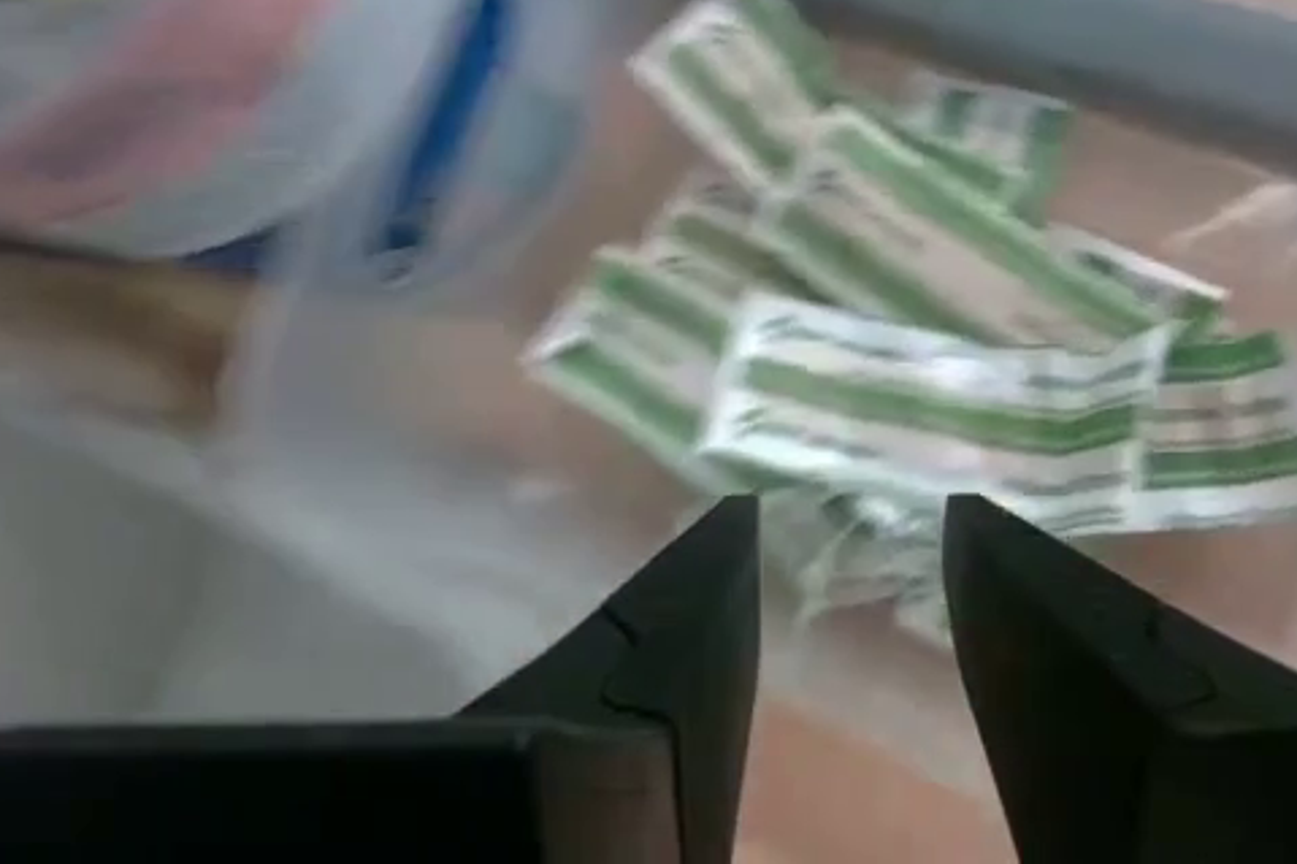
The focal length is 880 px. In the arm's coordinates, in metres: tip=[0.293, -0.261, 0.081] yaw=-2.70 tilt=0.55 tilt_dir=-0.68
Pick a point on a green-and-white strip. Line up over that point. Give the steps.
Green-and-white strip: at (921, 426)
Going straight down, the gripper lands at: (912, 514)
Offset right in the image ≈ 0.001 m
Offset up in the image ≈ 0.017 m
Image right, in the arm's axes = (cos(yaw), sin(yaw)) = (cos(-2.70), sin(-2.70)) = (-0.904, -0.427)
Image up, in the arm's axes = (-sin(yaw), cos(yaw)) = (0.427, -0.904)
Move = offset right × image right + offset up × image up = 0.001 × (-0.904, -0.427) + 0.017 × (0.427, -0.904) = (0.006, -0.016) m
Goal = tip + move = (0.293, -0.261) + (0.006, -0.016) = (0.299, -0.277) m
Length of the move = √(0.006² + (-0.016)²) = 0.017 m
Already lined up (within 0.02 m)? 0.017 < 0.02, so yes
